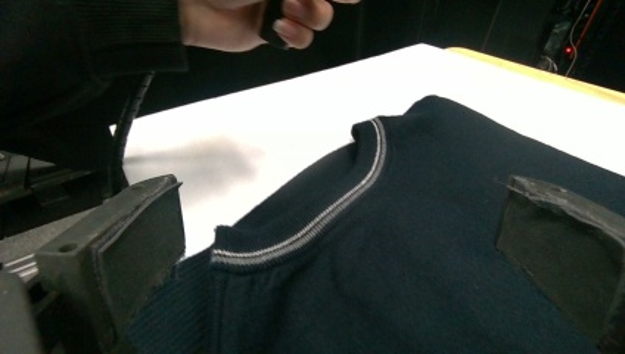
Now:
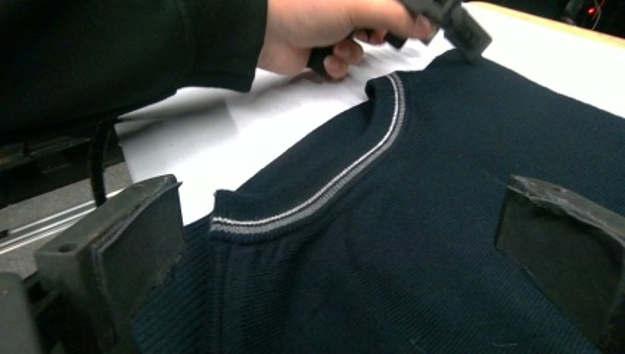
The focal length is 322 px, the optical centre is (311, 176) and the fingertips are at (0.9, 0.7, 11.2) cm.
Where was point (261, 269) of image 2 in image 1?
[255, 295]
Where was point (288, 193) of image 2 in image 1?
[279, 228]
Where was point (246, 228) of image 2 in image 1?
[242, 259]
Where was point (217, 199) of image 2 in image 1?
[217, 234]
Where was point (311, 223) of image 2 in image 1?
[300, 255]
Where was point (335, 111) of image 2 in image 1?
[324, 151]
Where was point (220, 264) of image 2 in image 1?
[219, 291]
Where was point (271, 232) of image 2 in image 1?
[265, 263]
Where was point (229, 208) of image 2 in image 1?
[227, 242]
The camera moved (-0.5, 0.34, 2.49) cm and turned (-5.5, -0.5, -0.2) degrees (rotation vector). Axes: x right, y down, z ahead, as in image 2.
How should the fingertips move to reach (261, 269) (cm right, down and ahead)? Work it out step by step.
Match in image 1: (255, 295)
Lens distortion: small
Corrected for the turn = (255, 295) rotated by (5.5, 0.5, 0.2) degrees = (259, 261)
Parallax in y = 261 - 269 = -8 px, too small to triangulate
Estimated depth: about 14.0 cm
Right of the camera = (x - centre x) * depth / focal length = (261 - 311) * 14.0 / 322 = -2.2 cm
Down from the camera = (y - centre y) * depth / focal length = (269 - 176) * 14.0 / 322 = 4.0 cm
From the fingertips = (right, down, depth) - fingertips = (-2.2, 4.0, 14.0) - (0.9, 0.7, 11.2) = (-3.1, 3.3, 2.8) cm
Between the fingers? no
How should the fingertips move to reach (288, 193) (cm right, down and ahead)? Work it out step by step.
Match in image 1: (279, 228)
Lens distortion: small
Corrected for the turn = (279, 228) rotated by (5.5, 0.5, 0.2) degrees = (282, 197)
Parallax in x = 282 - 288 = -6 px, too small to triangulate
Estimated depth: about 17.4 cm
Right of the camera = (x - centre x) * depth / focal length = (288 - 311) * 17.4 / 322 = -1.2 cm
Down from the camera = (y - centre y) * depth / focal length = (193 - 176) * 17.4 / 322 = 0.9 cm
From the fingertips = (right, down, depth) - fingertips = (-1.2, 0.9, 17.4) - (0.9, 0.7, 11.2) = (-2.1, 0.2, 6.2) cm
Between the fingers? no
